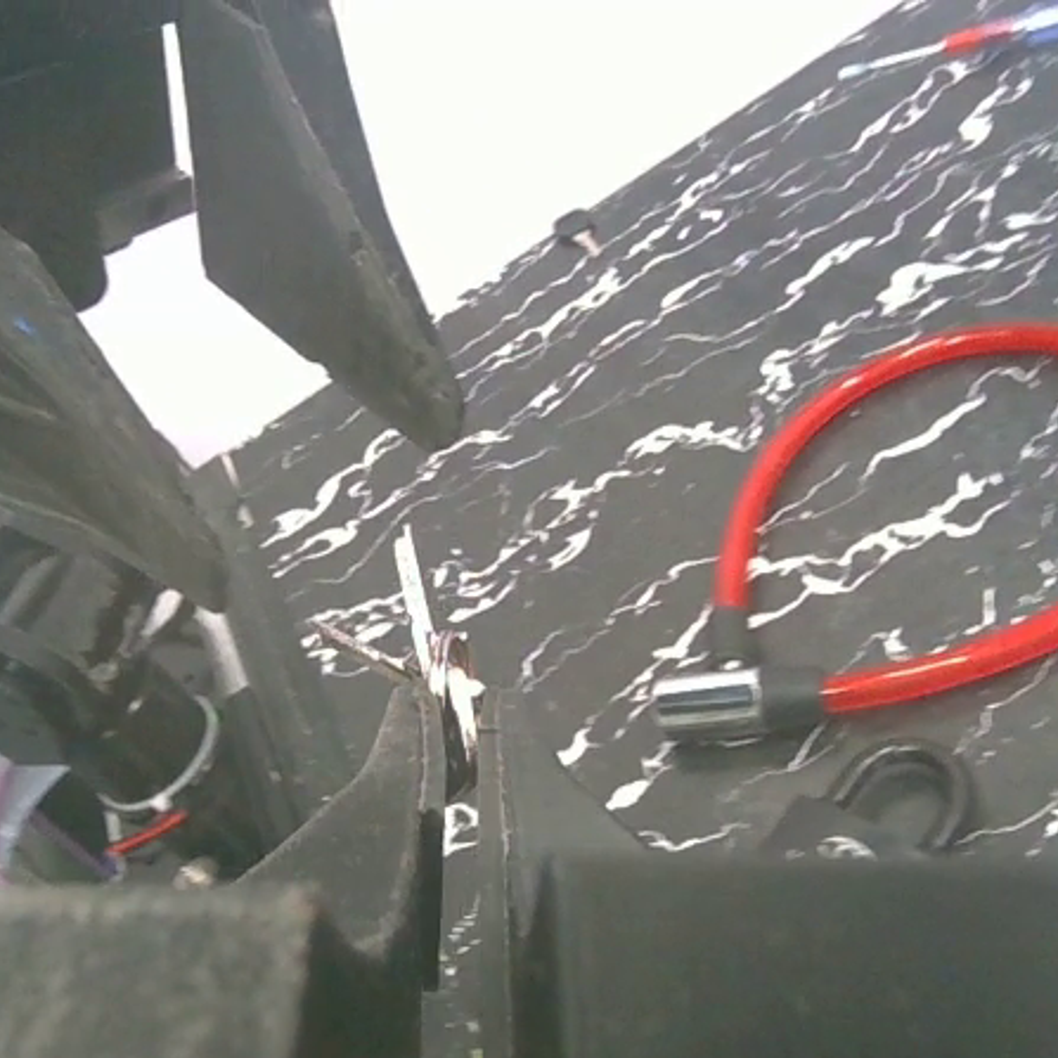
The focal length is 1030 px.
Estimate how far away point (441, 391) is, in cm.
18.7
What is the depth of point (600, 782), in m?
0.40
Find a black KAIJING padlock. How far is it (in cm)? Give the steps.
Location: (820, 829)
Edge pixels: (796, 800), (973, 800)
Span in the image = 973 - 796 = 177 px
True span ~ 5.4 cm
Distance = focal length * true span / span in the image = 1030 * 5.4 / 177 = 31.4 cm
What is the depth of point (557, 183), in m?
0.74
